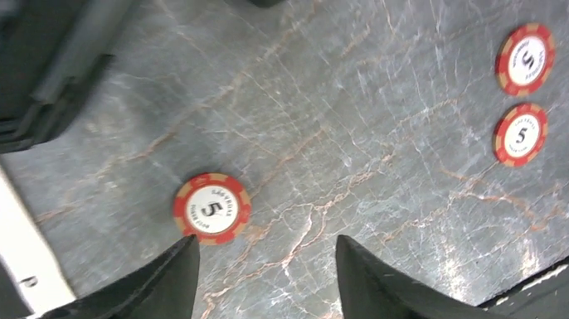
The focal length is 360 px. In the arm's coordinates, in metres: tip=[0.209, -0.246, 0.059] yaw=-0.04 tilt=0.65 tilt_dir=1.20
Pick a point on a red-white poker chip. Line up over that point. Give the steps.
Red-white poker chip: pixel (211, 203)
Spot straight below the gripper: (246, 212)
Gap right in the picture ≈ -0.018 m
Gap up in the picture ≈ 0.006 m
Picture right, in the arm's axes = (cos(yaw), sin(yaw)) = (cos(-0.04), sin(-0.04)) = (0.999, -0.040)
Picture up, in the arm's axes = (-sin(yaw), cos(yaw)) = (0.040, 0.999)
Move = gap right · picture right + gap up · picture up = -0.018 · (0.999, -0.040) + 0.006 · (0.040, 0.999) = (-0.018, 0.007) m
Target = tip + move = (0.209, -0.246) + (-0.018, 0.007) = (0.191, -0.239) m
Distance to move = √((-0.018)² + 0.007²) = 0.019 m
Already lined up (within 0.02 m)? 0.019 < 0.02, so yes
